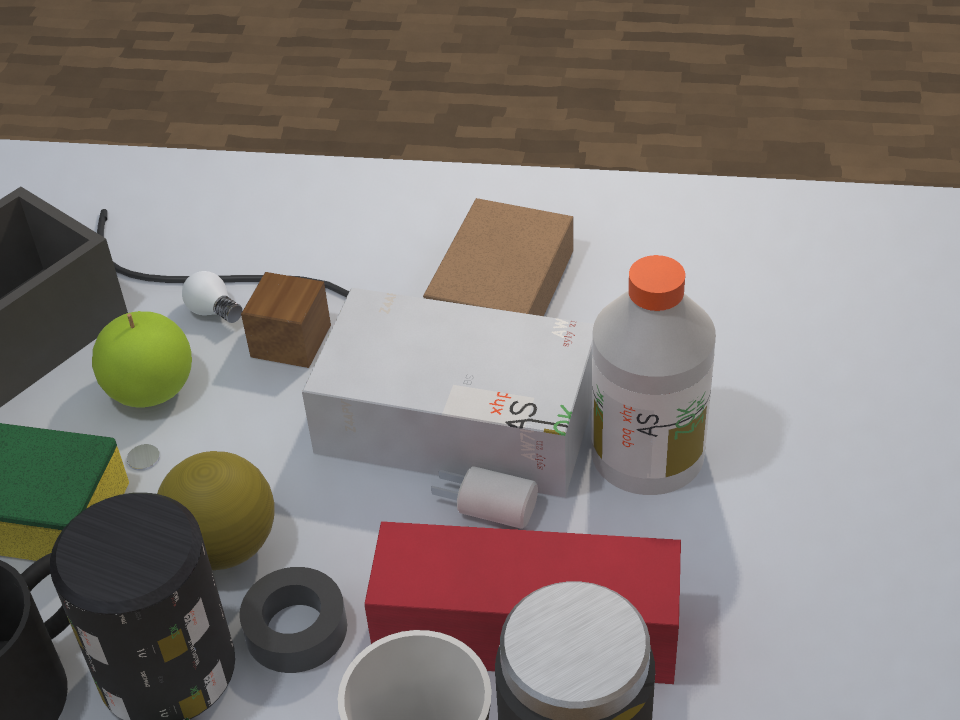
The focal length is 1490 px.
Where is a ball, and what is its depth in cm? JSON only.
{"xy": [224, 504], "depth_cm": 80.9}
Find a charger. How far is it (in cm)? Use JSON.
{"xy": [491, 496], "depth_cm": 85.4}
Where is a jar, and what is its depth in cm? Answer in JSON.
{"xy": [574, 657], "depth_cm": 62.2}
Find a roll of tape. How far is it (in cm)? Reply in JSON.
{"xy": [304, 642], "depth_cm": 79.2}
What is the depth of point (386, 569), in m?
0.78
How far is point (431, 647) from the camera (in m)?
0.70
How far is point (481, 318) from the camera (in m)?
0.91
